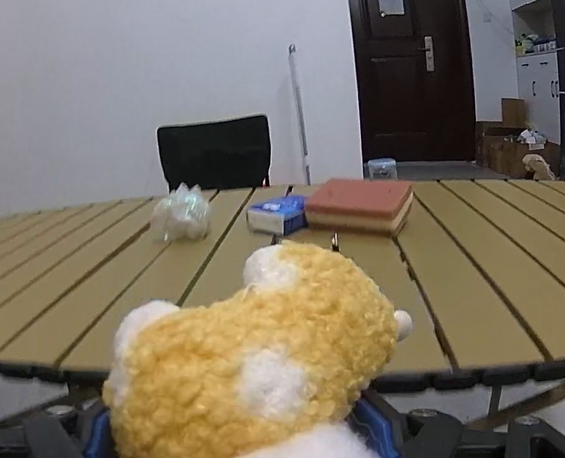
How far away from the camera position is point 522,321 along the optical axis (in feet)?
0.912

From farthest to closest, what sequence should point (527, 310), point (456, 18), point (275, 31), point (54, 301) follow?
point (456, 18)
point (275, 31)
point (54, 301)
point (527, 310)

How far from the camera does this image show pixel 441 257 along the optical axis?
1.325 ft

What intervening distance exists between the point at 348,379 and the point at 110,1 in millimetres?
2141

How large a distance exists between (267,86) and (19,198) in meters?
1.344

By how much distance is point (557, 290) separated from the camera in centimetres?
31.6

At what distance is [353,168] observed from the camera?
1.935 m

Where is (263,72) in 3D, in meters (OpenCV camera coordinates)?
(-0.069, -0.644, 1.864)

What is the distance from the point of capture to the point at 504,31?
3.740 meters

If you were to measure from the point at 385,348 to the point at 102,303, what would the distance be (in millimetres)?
293

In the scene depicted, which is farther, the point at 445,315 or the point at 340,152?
the point at 340,152

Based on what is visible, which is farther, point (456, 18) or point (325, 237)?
point (456, 18)

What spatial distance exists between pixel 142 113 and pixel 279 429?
2.030m

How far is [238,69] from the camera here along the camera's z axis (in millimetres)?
1871

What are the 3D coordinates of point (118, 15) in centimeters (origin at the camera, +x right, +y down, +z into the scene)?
(-69.0, -95.3, 183.4)

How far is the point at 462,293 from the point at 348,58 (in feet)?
5.477

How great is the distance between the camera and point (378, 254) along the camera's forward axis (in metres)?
0.423

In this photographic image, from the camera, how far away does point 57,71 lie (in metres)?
1.921

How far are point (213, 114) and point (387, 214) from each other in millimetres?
1600

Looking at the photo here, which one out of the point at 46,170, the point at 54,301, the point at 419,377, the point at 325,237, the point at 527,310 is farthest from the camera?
the point at 46,170

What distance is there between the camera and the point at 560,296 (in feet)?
1.000

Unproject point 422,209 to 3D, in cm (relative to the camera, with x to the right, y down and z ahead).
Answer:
(17.3, -2.6, 56.9)

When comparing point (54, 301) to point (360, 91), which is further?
point (360, 91)
